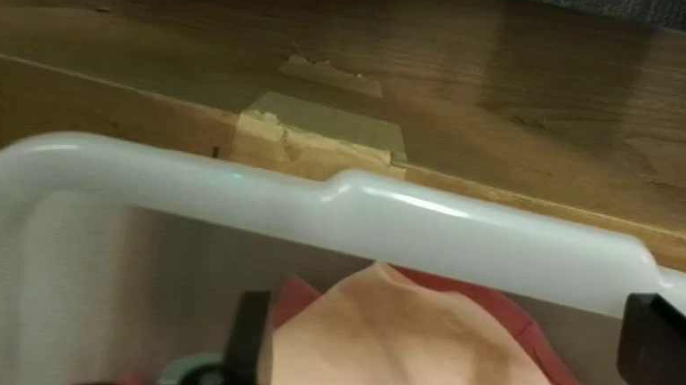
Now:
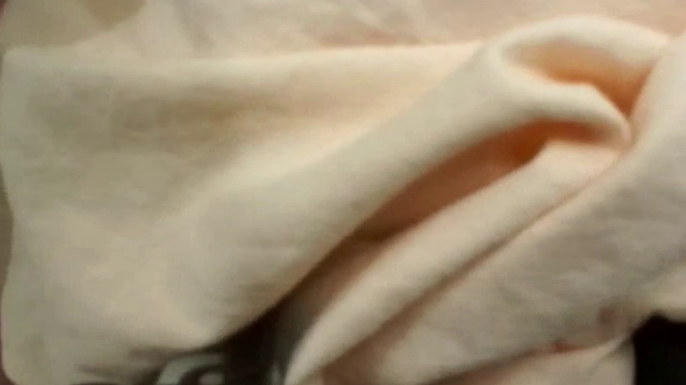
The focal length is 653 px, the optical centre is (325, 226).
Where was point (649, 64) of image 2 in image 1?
out of view
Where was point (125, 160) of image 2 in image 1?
out of view
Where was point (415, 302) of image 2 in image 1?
out of view
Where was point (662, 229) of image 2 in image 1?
out of view
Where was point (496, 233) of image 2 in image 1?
out of view
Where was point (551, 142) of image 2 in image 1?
out of view
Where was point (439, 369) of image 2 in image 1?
out of view
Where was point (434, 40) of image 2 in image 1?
out of view
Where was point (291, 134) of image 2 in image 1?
out of view
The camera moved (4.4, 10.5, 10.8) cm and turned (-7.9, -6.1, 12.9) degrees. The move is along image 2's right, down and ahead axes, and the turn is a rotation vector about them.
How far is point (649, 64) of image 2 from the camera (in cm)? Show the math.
Same point in image 1: out of view, so can't triangulate
Estimated depth ~ 10.9 cm
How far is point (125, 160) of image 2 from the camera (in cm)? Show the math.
Same point in image 1: out of view, so can't triangulate
Estimated depth ~ 12.6 cm
